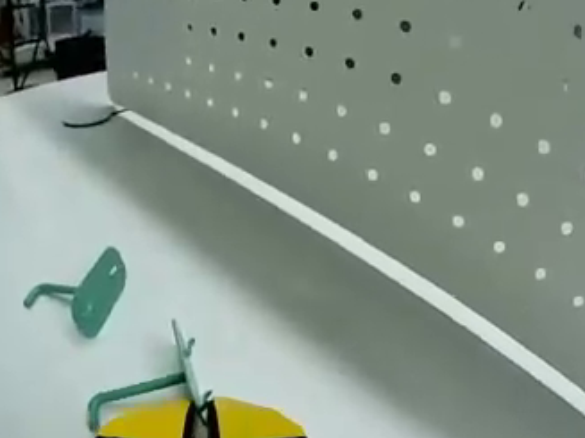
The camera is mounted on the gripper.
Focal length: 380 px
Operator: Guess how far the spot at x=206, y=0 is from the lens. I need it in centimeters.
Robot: 21.7
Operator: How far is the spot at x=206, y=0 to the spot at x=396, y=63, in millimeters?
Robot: 137
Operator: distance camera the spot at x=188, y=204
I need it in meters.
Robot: 0.232
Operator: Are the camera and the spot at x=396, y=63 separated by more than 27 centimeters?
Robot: No.
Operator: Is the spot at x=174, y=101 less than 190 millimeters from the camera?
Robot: No.
